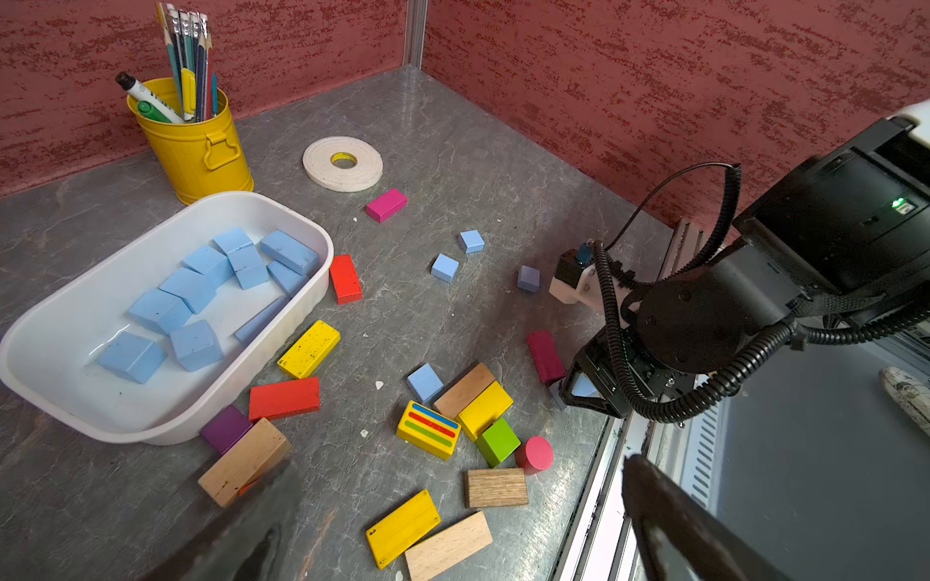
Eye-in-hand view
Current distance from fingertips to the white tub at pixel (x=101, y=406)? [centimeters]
37.7 cm.
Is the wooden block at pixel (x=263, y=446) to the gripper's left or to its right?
Left.
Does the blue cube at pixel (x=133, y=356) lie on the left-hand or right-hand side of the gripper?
Left.
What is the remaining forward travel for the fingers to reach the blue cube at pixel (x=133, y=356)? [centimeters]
17.3 cm.
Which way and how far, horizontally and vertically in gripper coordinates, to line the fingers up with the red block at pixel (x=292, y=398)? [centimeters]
16.5 cm left and 14.6 cm down.
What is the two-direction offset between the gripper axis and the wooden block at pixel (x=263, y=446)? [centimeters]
16.9 cm left and 15.2 cm down.
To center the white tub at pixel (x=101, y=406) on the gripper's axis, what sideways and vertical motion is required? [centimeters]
32.0 cm left and 13.1 cm down.
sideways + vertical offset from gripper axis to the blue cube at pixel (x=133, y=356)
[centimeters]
29.4 cm left and 9.6 cm down.
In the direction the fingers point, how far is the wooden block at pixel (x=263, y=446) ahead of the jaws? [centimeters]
12.9 cm.
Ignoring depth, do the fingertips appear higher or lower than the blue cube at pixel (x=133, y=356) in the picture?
Lower.
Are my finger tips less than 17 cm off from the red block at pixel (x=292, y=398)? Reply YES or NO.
NO.
